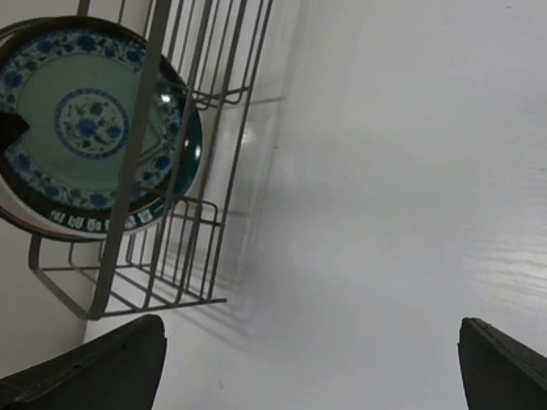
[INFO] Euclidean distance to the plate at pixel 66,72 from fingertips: 35.6 cm
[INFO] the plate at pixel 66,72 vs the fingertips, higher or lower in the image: higher
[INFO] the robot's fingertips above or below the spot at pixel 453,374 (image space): above
